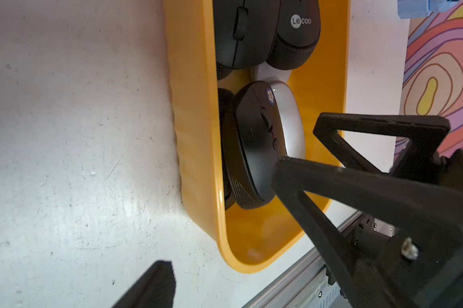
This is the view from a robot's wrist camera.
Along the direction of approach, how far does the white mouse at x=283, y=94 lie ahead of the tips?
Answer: Approx. 160 mm
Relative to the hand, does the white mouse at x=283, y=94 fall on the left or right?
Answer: Right
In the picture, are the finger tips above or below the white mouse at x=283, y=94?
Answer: Below
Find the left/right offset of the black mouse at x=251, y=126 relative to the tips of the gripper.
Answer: Left 7 mm
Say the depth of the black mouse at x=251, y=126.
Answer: Approx. 187 mm
